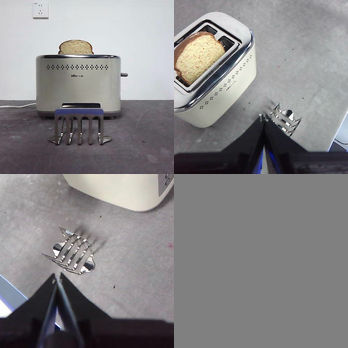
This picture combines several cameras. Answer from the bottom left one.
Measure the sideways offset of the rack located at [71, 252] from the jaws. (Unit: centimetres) 3.2 to the right
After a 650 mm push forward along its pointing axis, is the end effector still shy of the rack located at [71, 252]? no
